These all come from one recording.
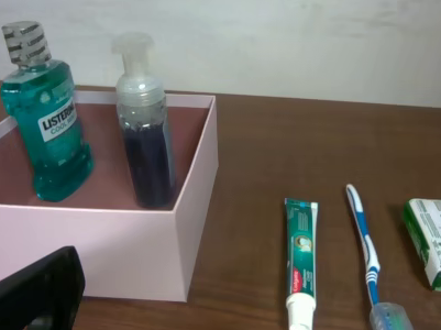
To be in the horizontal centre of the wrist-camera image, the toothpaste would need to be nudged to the left.
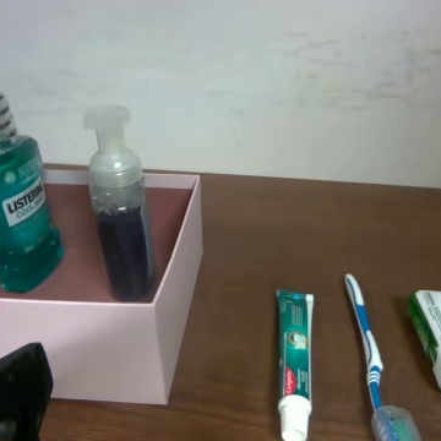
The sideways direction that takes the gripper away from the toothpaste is left.
